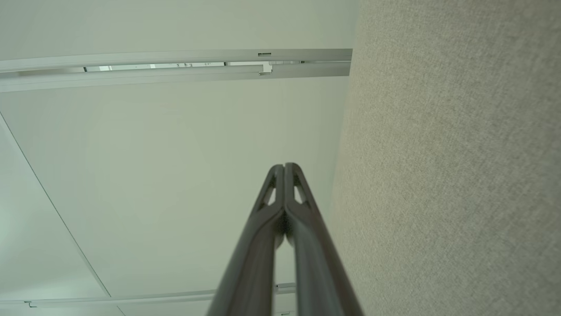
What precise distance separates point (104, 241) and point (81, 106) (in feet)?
1.762

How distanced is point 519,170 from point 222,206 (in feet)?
2.797

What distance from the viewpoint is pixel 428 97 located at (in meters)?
0.189

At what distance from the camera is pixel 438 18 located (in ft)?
0.572

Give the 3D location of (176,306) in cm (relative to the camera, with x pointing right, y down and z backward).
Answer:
(-46.9, 67.0, -114.2)

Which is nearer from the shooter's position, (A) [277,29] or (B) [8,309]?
(A) [277,29]

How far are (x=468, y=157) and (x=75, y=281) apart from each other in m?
1.414

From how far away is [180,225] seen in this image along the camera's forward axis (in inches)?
36.58

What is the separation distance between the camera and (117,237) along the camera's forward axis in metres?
0.935

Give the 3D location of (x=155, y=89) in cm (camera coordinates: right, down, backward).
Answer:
(-33.5, -18.3, -66.9)

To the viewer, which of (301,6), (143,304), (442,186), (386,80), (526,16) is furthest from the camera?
(143,304)

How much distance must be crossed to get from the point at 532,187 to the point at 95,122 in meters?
0.876

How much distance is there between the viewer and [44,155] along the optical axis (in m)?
0.739

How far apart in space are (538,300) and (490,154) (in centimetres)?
7.5

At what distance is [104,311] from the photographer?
1149mm

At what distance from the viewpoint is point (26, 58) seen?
0.601 m

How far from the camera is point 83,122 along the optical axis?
2.283ft

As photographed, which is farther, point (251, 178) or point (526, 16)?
point (251, 178)

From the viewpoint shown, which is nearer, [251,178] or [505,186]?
[505,186]

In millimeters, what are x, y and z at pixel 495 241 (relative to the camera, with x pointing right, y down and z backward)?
(121, 47, -144)

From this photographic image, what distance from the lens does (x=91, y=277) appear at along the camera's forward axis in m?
1.031

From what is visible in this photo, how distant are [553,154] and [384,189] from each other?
0.524ft

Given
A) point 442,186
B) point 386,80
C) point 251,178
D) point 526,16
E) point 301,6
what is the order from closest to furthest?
1. point 526,16
2. point 442,186
3. point 386,80
4. point 301,6
5. point 251,178
